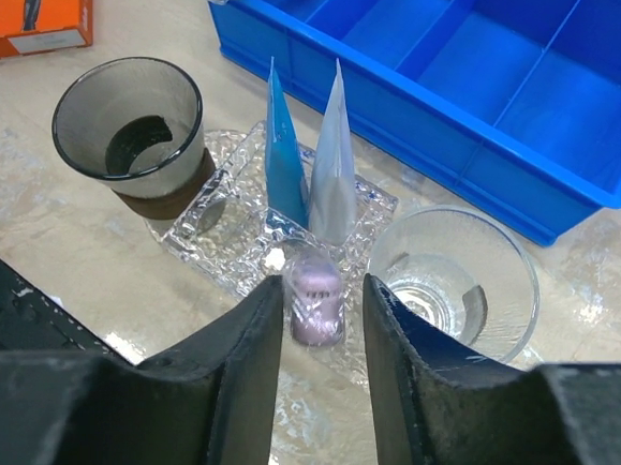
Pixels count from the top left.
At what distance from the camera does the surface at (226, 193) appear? That's 0.249 m.
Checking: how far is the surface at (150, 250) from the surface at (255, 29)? I'd say 0.191 m.
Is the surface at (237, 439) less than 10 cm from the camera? Yep
